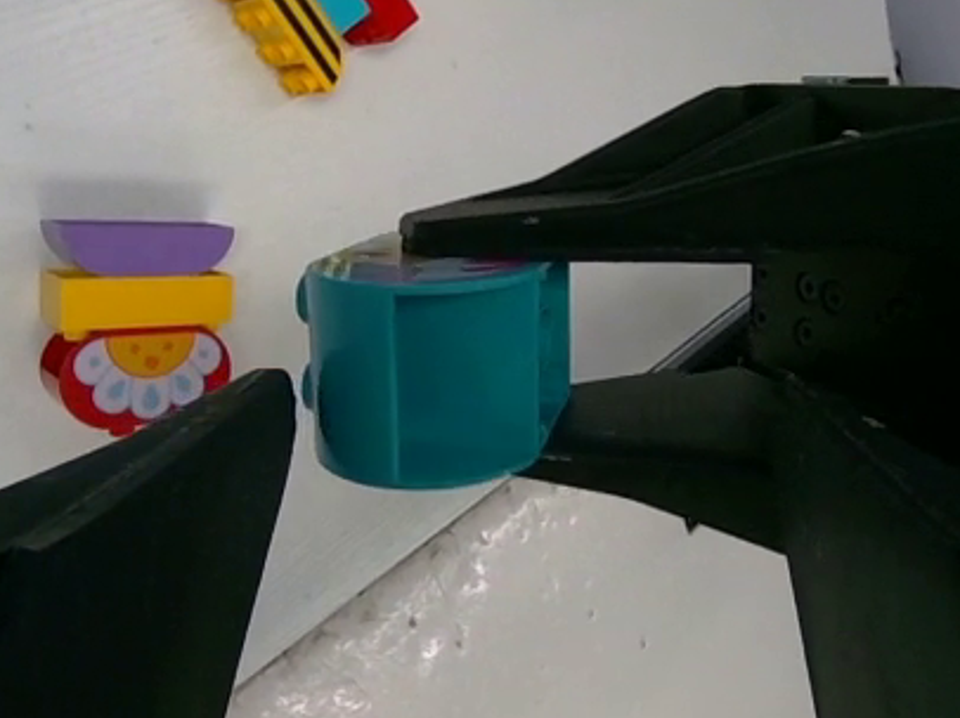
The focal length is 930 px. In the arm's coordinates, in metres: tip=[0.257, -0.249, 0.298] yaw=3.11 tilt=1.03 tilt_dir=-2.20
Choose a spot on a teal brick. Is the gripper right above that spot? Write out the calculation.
Teal brick: pixel (431, 362)
Where the gripper would land: (524, 391)
Offset right in the picture ≈ -0.018 m
Offset up in the picture ≈ 0.006 m
Picture right, in the arm's axes = (cos(yaw), sin(yaw)) = (cos(3.11), sin(3.11)) = (-1.000, 0.032)
Picture up, in the arm's axes = (-sin(yaw), cos(yaw)) = (-0.032, -1.000)
Move = offset right × picture right + offset up × picture up = -0.018 × (-1.000, 0.032) + 0.006 × (-0.032, -1.000) = (0.018, -0.007) m
Goal = tip + move = (0.257, -0.249) + (0.018, -0.007) = (0.275, -0.256) m
Length of the move = √(0.018² + (-0.007)²) = 0.019 m
Lined up (within 0.02 m)? 0.019 < 0.02, so yes
